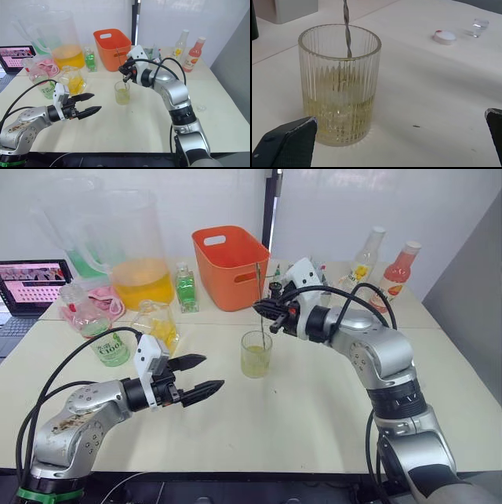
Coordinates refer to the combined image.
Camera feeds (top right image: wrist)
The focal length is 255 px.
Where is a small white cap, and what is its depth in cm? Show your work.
Pixel: (444, 38)
Edges: (433, 35), (455, 39)
Size in pixels = sqrt((455 - 433)^2 + (39 - 35)^2) = 22 px
Physical size: about 4.1 cm
Depth = focal length * physical size / size in pixels = 255 * 4.1 / 22 = 47.5 cm
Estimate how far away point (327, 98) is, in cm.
20.4
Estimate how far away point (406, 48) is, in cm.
42.5
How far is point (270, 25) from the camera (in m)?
0.44
